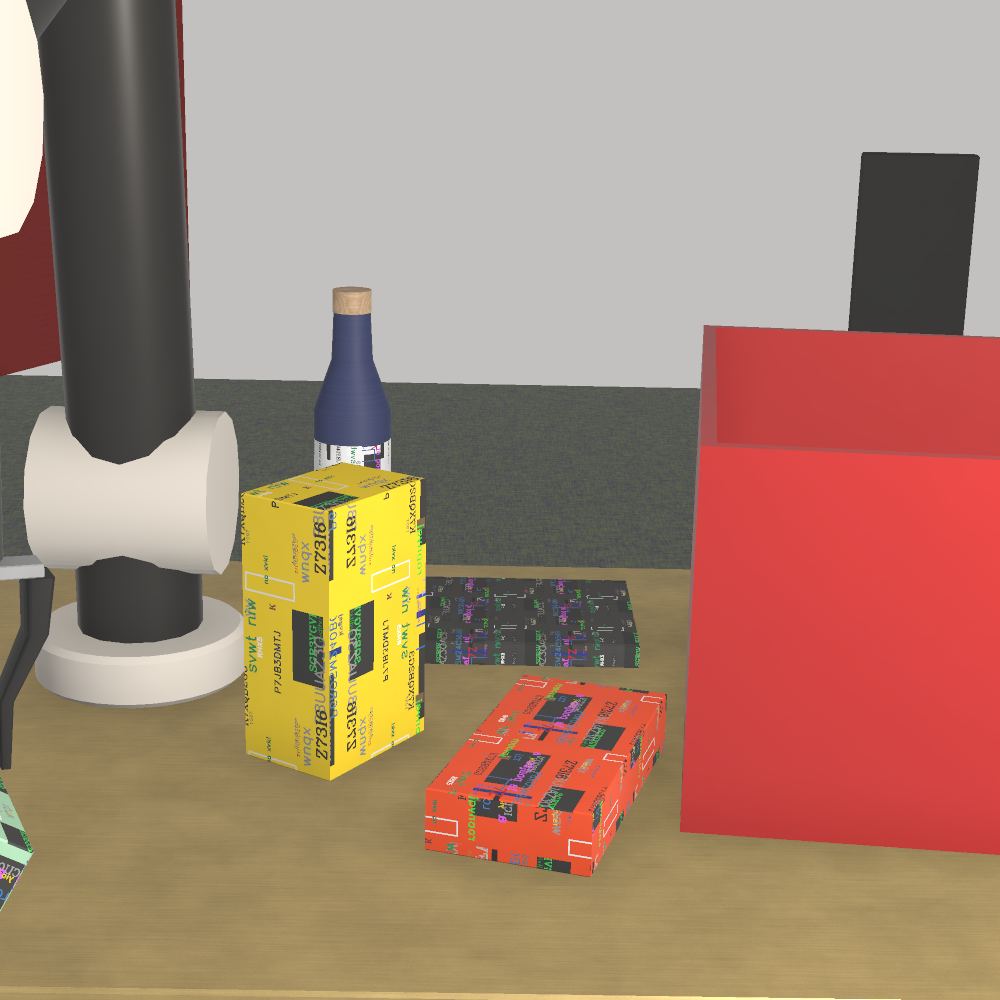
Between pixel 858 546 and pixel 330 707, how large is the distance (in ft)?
1.035

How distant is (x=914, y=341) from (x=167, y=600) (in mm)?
556

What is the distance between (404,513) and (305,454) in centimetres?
378.7

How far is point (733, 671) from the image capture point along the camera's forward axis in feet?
3.026

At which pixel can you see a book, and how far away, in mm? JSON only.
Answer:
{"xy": [529, 622], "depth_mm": 1229}

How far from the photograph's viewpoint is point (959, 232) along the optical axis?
362.0 centimetres

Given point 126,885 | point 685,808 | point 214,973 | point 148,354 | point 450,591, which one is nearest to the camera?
point 214,973

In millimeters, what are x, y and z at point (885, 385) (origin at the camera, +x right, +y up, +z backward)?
(279, 83, -1243)

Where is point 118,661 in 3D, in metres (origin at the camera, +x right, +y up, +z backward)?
(-0.243, -0.103, -1.093)

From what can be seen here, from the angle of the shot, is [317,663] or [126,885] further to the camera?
[317,663]

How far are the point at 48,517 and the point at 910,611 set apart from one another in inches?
21.11

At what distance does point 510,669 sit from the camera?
1185 mm

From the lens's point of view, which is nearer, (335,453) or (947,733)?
(947,733)

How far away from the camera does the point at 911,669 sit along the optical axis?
2.987ft

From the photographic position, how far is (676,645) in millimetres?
1238

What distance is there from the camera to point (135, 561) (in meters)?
1.105

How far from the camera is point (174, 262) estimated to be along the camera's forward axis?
106.2 cm

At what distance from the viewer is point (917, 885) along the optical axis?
897mm
